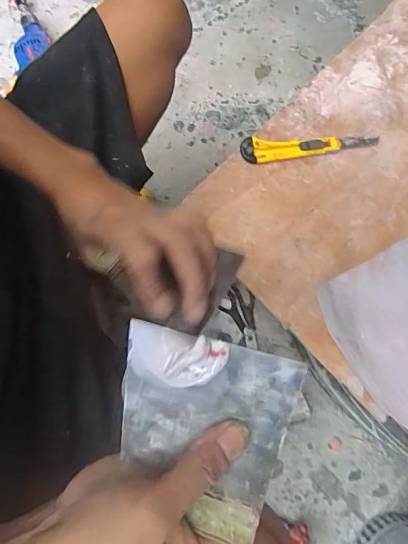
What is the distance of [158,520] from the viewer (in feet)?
0.734

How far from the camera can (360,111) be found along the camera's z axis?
0.558 metres

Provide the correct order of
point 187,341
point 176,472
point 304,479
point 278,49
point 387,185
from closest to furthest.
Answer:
point 176,472 → point 187,341 → point 387,185 → point 304,479 → point 278,49

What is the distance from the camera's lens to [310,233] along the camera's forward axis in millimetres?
528

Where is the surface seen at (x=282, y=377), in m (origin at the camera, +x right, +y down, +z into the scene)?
(0.049, 0.059, 0.266)

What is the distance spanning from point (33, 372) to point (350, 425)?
0.598 metres

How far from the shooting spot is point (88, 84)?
0.380m

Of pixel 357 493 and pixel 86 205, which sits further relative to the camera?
pixel 357 493

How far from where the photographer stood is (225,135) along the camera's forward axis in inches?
32.30

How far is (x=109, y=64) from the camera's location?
38.0cm

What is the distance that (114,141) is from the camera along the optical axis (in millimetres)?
419

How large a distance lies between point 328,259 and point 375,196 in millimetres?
119

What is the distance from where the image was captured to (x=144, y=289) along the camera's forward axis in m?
0.267

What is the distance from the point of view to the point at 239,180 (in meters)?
0.525

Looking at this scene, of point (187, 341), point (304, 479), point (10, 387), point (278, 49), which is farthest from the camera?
point (278, 49)

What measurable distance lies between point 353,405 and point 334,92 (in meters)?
0.464

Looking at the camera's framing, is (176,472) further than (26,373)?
No

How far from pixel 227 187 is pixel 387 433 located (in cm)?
39.2

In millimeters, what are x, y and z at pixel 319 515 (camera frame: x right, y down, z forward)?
(186, 379, 752)

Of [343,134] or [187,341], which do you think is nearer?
[187,341]

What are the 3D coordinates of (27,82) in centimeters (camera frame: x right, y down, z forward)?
(-20.1, -21.8, 38.6)

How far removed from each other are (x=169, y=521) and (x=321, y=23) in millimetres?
1067

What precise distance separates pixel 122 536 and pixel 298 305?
34.4cm
